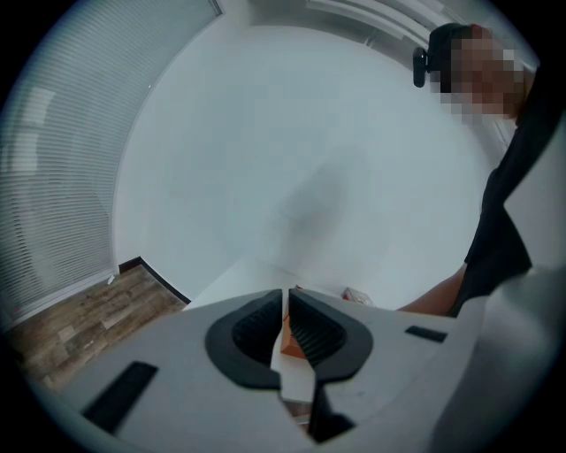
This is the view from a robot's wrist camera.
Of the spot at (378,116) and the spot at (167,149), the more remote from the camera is the spot at (167,149).
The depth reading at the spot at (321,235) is 694 millimeters.
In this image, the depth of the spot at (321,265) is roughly 722 millimeters.
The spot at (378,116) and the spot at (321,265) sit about 944 millimeters from each other.
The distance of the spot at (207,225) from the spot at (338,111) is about 999 millimeters.
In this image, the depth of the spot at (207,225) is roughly 737 millimeters.
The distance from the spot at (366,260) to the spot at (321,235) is 316 millimeters.
